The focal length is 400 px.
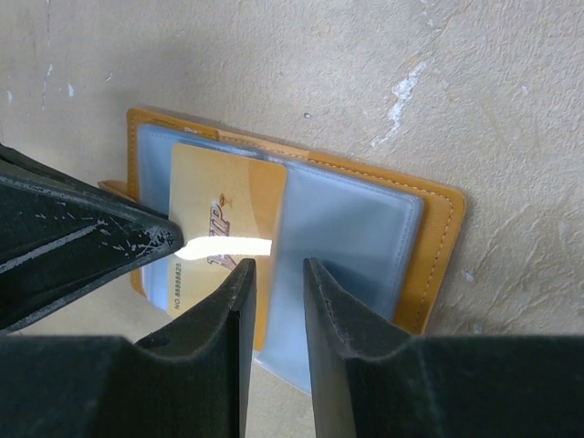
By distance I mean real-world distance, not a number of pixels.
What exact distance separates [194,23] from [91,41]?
7.3cm

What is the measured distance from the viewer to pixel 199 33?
0.541ft

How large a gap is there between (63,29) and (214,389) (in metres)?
0.225

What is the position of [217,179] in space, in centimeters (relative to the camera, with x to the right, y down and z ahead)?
(-3.1, -1.6, 16.3)

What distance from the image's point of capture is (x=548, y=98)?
109 mm

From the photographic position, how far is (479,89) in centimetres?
11.7

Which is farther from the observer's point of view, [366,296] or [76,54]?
[76,54]

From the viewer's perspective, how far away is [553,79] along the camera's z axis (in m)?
0.108

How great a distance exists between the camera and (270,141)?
15.8 centimetres

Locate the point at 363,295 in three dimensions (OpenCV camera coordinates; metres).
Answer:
(0.026, 0.028, 0.146)

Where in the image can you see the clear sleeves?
(346, 228)

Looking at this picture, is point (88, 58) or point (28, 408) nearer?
point (28, 408)

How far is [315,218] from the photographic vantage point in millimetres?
148

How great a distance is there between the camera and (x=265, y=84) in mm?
154

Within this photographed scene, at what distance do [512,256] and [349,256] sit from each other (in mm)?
52

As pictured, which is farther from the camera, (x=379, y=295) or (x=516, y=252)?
(x=379, y=295)

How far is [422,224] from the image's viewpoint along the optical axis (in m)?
0.133
